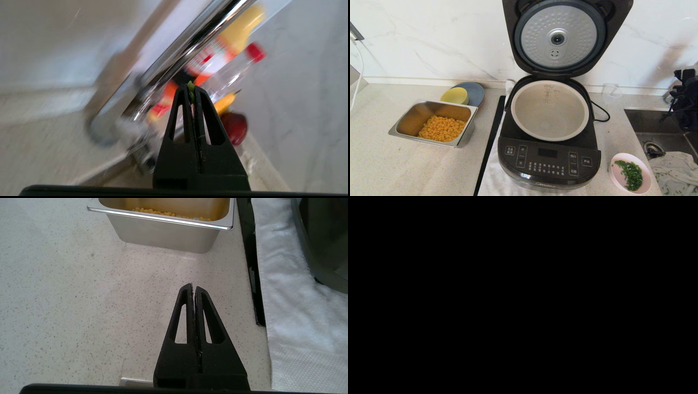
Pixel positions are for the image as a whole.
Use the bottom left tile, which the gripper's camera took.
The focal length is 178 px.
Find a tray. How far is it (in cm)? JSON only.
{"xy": [168, 233], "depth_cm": 28.5}
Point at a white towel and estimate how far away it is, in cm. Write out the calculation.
Position in the image: (293, 306)
Endpoints: (263, 299), (337, 291)
Apparent span = √((337 − 263)² + (299 − 291)²) = 74 px
True span ≈ 12.3 cm
Depth = focal length × true span / apparent span = 178 × 12.3 / 74 = 29.6 cm
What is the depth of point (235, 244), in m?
0.335
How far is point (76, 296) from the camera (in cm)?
29.1
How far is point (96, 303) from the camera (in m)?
0.286
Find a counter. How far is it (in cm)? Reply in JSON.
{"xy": [68, 306], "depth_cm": 28.4}
